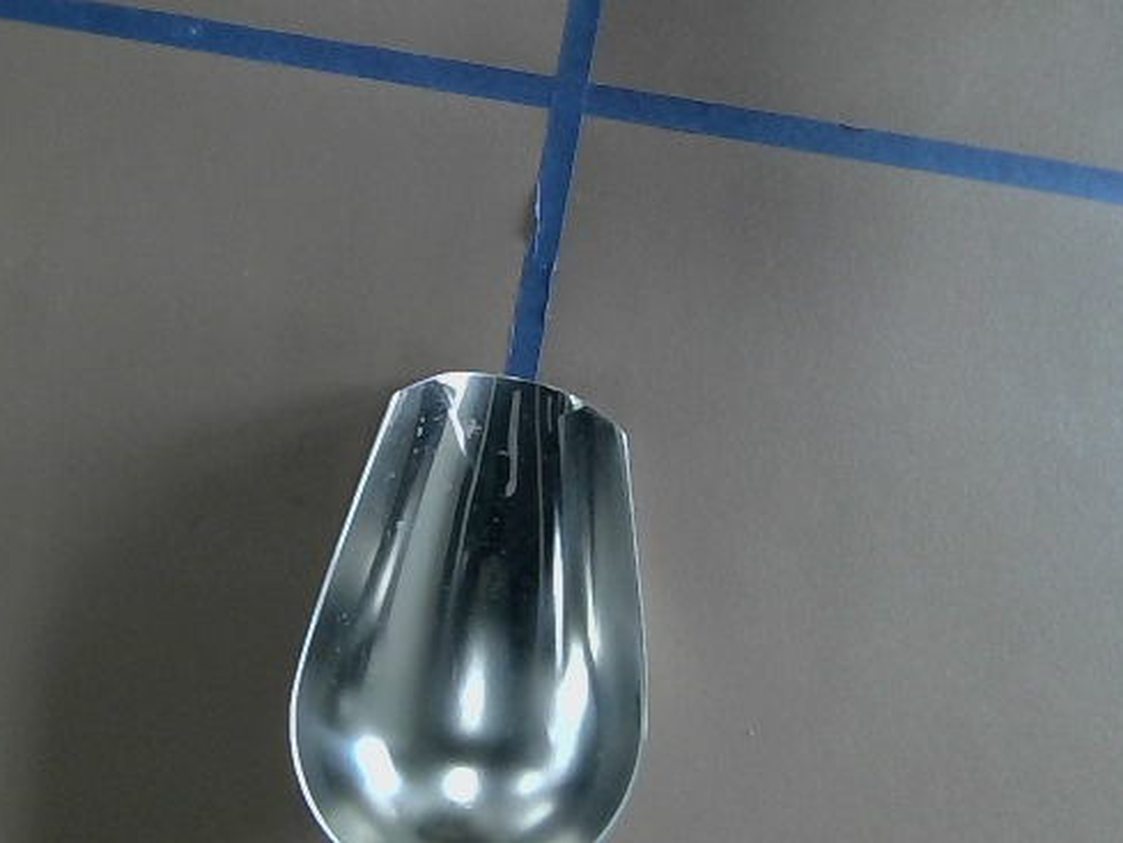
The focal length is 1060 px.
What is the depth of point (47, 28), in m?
0.33
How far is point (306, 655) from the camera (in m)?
0.29
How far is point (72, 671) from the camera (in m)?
0.33
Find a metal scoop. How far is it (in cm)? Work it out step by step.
Position in the image: (467, 694)
Opposite edges: (295, 691), (644, 691)
Apparent size = 644 - 295 = 349 px
True size ≈ 9.9 cm
Depth = focal length * true size / apparent size = 1060 * 9.9 / 349 = 30.1 cm
